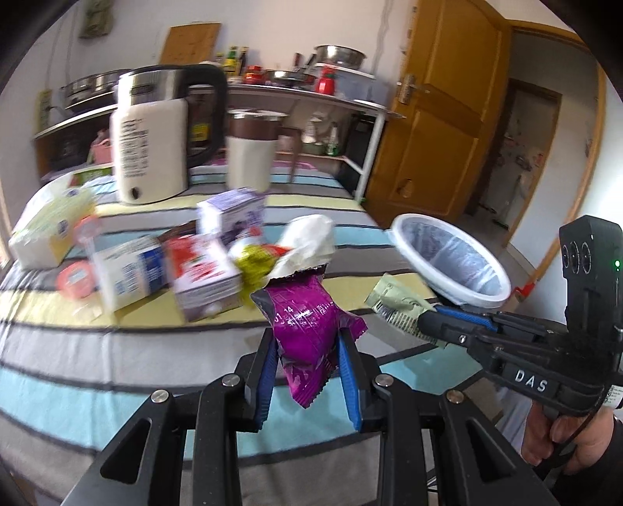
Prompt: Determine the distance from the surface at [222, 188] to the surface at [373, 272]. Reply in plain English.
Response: The estimated distance from the surface at [373, 272] to the surface at [222, 188] is 28.6 centimeters.

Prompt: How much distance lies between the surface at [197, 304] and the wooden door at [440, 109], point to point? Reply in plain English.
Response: The real-world distance between the surface at [197, 304] and the wooden door at [440, 109] is approximately 145.7 centimeters.

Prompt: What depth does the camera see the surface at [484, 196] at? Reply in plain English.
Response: The surface at [484, 196] lies at roughly 244.2 centimeters from the camera.

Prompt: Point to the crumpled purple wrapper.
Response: [305, 323]

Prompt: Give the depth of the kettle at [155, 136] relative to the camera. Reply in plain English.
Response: The kettle at [155, 136] lies at roughly 25.1 centimeters from the camera.

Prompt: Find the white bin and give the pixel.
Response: [451, 261]

